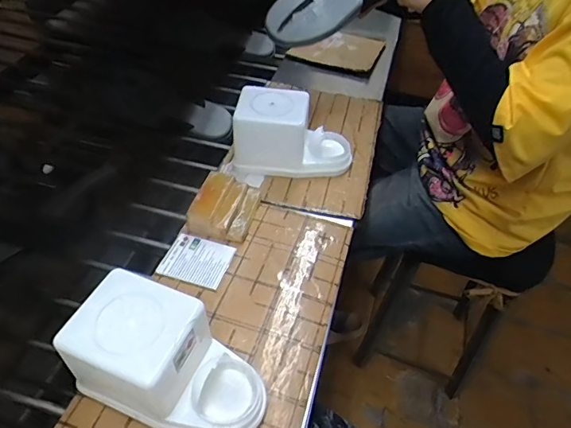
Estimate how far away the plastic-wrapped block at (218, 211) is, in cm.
64.7
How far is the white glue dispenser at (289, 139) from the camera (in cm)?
72.0
